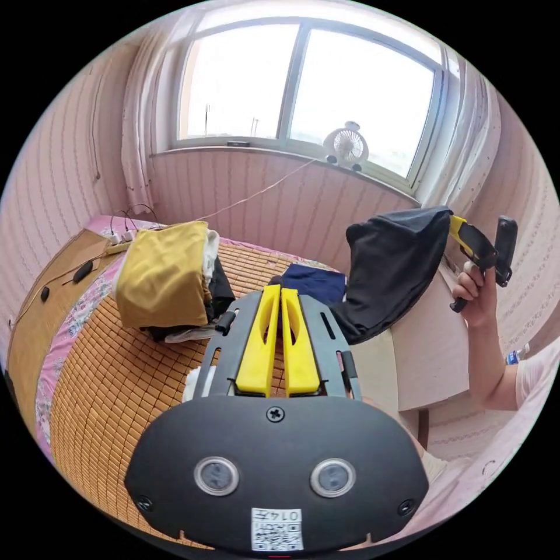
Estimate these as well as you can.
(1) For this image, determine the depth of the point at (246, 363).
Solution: It's about 6.8 cm away.
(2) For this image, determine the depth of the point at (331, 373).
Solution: It's about 6.3 cm away.
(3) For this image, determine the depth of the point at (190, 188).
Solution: It's about 103.1 cm away.
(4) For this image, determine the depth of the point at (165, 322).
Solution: It's about 28.9 cm away.
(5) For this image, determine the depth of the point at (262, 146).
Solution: It's about 83.8 cm away.
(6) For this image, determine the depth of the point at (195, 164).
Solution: It's about 88.3 cm away.
